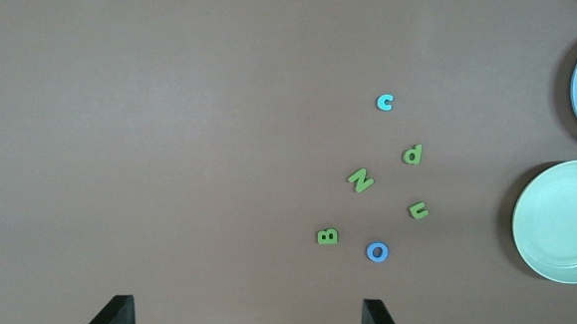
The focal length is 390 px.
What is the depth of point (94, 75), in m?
0.622
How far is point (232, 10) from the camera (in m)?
0.606
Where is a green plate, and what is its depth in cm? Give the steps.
Location: (552, 206)
Opposite edges: (551, 167), (551, 279)
Apparent size = 279 - 167 = 112 px
Physical size: about 18.1 cm
Depth = focal length * physical size / apparent size = 390 * 18.1 / 112 = 63.0 cm
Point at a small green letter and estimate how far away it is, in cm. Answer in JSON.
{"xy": [328, 236], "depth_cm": 63.6}
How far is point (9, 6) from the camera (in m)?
0.613
